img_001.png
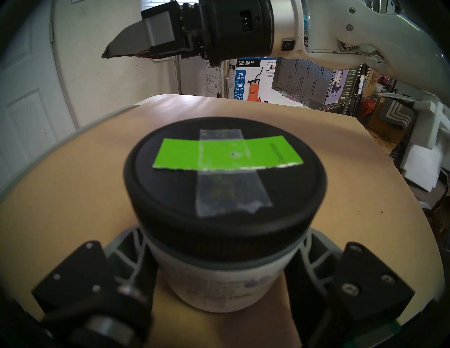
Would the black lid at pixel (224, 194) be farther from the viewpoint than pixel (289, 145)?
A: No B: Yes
A
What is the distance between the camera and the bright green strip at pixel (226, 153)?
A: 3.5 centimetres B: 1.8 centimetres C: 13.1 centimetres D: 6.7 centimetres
D
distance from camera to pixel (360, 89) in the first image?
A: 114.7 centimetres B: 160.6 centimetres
A
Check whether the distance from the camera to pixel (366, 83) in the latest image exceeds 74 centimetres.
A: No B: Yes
B
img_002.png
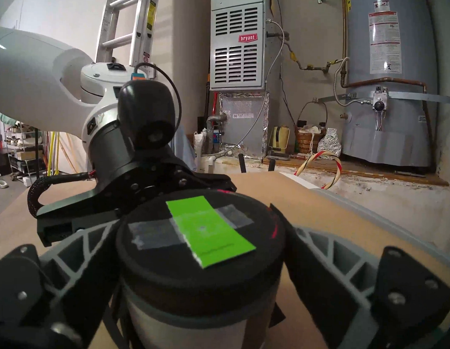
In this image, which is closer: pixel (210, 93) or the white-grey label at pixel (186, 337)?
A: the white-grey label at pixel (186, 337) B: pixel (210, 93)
A
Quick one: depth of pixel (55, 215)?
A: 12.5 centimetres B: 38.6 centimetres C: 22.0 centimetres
A
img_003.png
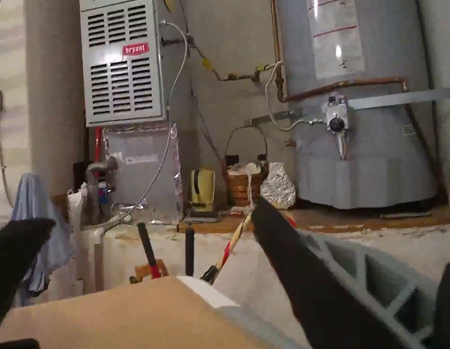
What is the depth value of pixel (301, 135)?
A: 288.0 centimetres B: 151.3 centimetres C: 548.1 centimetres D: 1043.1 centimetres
B
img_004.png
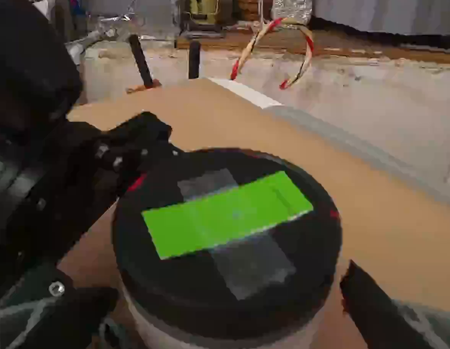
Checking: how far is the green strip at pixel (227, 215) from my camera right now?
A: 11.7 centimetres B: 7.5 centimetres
A
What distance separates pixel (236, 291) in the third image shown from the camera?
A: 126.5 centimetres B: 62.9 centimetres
A
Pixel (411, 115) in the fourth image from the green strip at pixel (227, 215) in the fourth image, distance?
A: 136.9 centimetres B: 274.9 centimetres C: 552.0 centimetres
A
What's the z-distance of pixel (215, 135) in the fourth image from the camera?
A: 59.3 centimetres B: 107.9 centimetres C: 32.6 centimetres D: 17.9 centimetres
C
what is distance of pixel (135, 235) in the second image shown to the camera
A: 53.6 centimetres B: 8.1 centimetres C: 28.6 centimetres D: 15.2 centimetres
B
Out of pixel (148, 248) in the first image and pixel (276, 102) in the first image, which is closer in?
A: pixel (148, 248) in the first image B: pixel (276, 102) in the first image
A
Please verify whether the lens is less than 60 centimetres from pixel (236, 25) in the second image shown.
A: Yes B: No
B
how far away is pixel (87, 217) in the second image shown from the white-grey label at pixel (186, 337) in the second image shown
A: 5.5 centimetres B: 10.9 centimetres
B
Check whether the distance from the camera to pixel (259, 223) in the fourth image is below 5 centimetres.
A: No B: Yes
A
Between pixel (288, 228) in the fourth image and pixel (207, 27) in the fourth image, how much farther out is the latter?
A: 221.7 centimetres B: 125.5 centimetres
B
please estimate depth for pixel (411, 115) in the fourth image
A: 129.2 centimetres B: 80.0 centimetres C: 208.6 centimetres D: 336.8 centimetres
A
